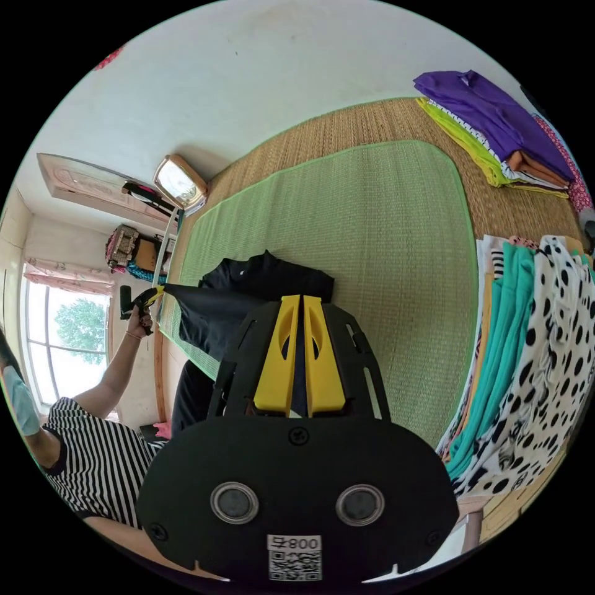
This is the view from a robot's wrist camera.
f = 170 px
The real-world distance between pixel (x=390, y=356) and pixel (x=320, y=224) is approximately 0.359 m.
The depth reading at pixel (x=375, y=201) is 0.354 m.
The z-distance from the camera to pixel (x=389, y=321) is 0.309 m.
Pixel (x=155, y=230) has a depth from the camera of 1.951 m.
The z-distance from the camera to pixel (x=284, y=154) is 0.569 m.
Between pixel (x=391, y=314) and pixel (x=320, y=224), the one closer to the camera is pixel (x=391, y=314).
